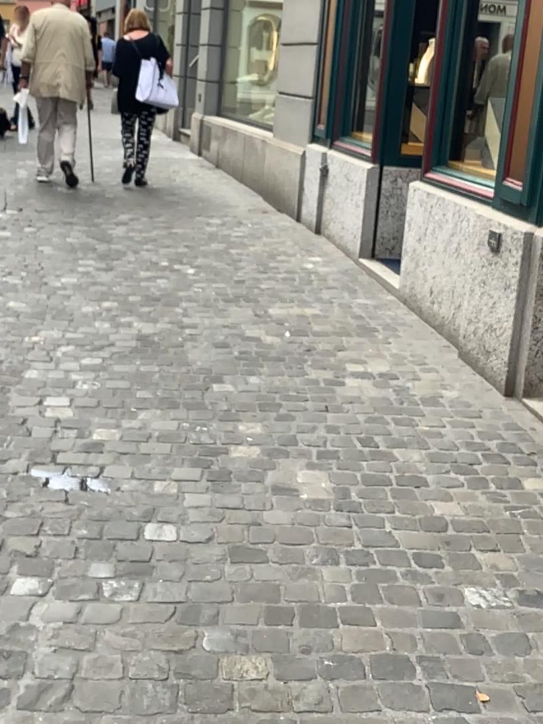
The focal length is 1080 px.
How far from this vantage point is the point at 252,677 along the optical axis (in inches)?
92.0

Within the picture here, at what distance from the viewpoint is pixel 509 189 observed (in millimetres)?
4338

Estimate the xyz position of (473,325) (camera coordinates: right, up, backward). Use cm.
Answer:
(88, 16, -468)

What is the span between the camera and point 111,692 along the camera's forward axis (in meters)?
2.26

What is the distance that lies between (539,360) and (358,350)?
828 mm

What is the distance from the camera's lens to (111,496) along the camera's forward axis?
3.14 metres

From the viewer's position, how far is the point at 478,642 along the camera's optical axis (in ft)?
8.29

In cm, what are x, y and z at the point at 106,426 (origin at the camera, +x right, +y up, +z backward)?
(-55, -21, -366)

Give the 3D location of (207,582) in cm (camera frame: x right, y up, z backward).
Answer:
(-16, -54, -271)

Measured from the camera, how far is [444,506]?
325cm

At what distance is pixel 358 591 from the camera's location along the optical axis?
272 centimetres

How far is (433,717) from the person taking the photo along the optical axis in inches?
88.1

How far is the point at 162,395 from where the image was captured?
3.99 m
